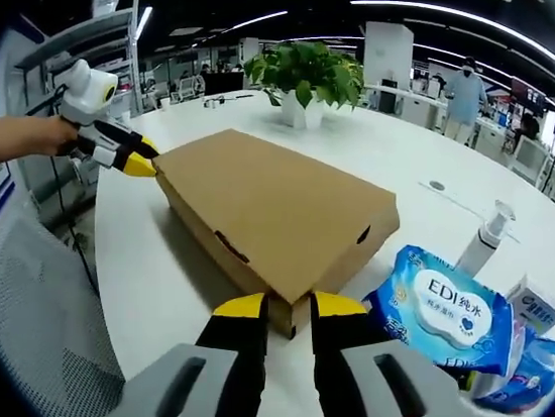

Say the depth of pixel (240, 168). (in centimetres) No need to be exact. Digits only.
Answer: 23
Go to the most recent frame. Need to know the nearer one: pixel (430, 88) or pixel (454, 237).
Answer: pixel (454, 237)
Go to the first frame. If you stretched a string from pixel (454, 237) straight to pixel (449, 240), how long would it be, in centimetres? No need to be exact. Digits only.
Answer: 2
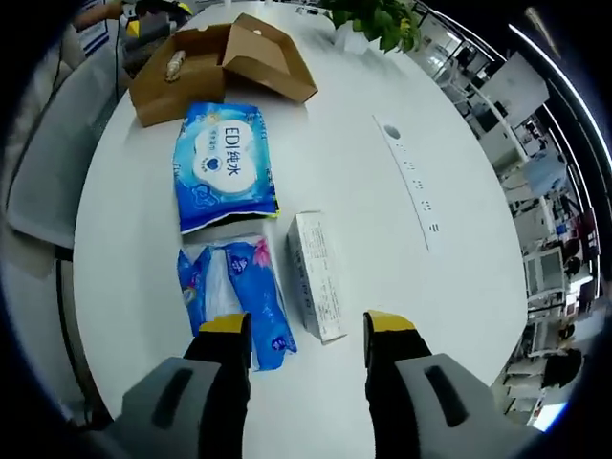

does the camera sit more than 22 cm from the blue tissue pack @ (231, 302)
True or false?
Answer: false
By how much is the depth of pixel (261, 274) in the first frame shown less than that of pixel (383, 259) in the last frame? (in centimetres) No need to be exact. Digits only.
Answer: 14
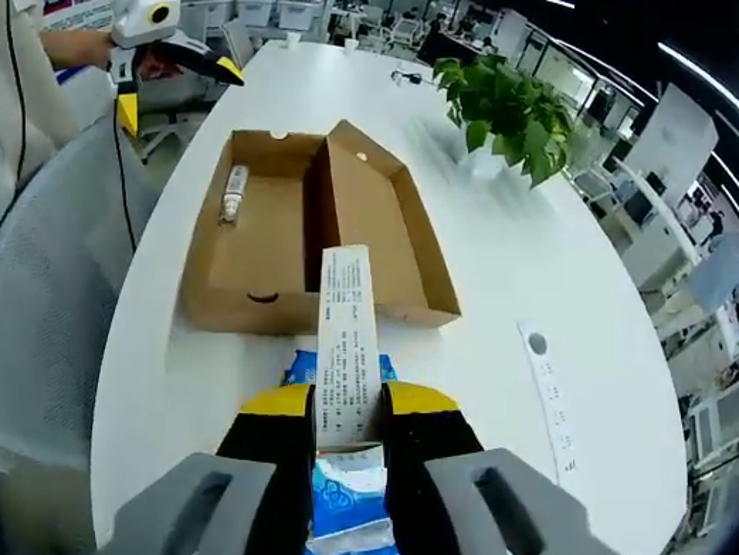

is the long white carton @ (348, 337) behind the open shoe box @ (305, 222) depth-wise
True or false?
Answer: false
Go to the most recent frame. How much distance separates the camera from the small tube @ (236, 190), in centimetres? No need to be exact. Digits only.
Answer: 39
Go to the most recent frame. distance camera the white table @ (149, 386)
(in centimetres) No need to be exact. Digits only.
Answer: 24
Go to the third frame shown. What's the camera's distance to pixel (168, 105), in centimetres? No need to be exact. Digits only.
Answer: 120
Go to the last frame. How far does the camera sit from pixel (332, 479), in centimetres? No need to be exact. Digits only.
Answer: 21
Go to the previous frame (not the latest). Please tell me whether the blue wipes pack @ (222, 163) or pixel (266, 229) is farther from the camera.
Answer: pixel (266, 229)
